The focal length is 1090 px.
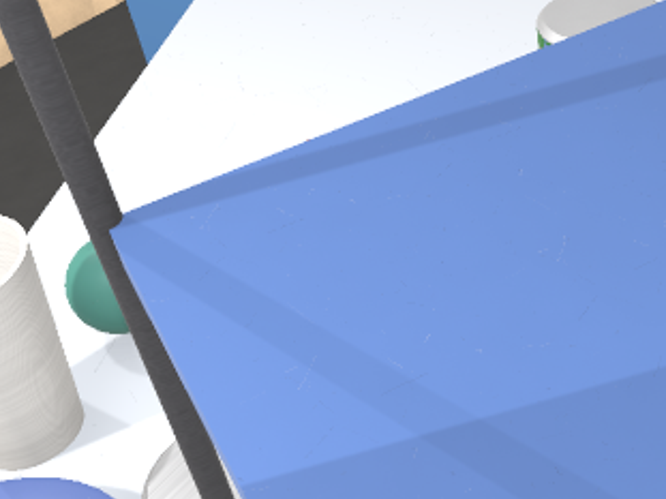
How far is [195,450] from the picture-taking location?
1.233ft

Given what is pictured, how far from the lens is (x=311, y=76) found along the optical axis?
822mm

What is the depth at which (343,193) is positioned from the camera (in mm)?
309

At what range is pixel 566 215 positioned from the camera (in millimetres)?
283

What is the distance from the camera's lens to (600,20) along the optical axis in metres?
0.598

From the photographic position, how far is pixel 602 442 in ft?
0.738

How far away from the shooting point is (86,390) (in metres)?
0.610

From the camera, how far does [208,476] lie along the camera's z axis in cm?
38.5

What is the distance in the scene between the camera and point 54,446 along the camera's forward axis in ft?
1.884
